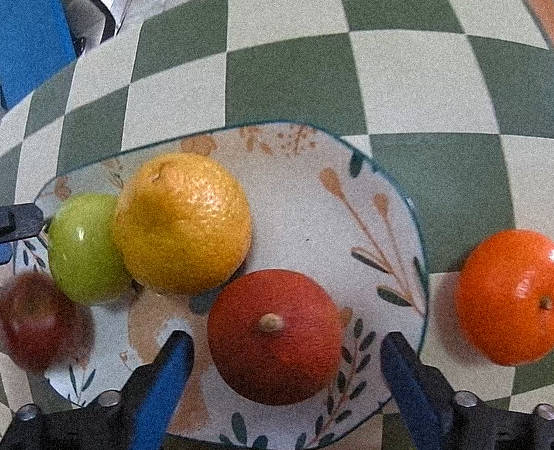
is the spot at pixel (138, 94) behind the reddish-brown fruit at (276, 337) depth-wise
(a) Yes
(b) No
a
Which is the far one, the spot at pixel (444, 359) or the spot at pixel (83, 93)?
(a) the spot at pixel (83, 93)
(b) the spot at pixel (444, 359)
a
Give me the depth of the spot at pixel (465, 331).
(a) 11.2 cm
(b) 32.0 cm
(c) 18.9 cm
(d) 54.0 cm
a
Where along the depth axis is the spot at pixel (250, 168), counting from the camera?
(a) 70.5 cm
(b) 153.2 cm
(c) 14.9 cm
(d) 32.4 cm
c
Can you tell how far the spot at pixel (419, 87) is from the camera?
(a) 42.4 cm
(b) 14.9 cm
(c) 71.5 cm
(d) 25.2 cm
b
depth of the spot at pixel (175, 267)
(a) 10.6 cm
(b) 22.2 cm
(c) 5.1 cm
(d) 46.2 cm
a
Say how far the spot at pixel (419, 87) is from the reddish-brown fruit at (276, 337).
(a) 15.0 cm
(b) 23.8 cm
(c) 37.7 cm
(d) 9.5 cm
a
